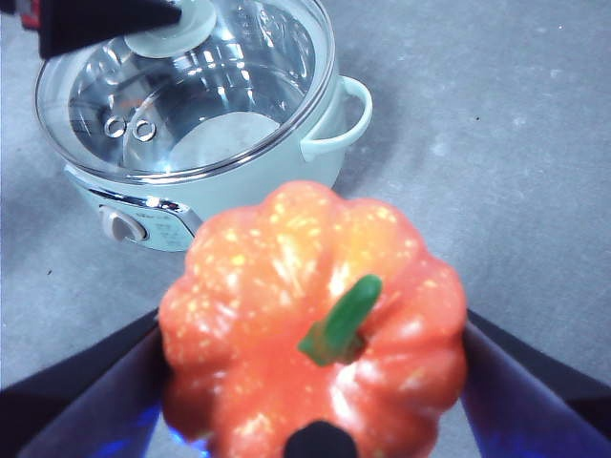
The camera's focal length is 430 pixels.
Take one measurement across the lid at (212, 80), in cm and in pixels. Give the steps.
Real size ≈ 22.9 cm
Endpoints: (60, 151), (329, 27)
Apparent size = √((329 - 60)² + (151 - 27)²) = 296 px
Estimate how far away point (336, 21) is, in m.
0.57
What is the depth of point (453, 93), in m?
0.49
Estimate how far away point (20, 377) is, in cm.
37.7
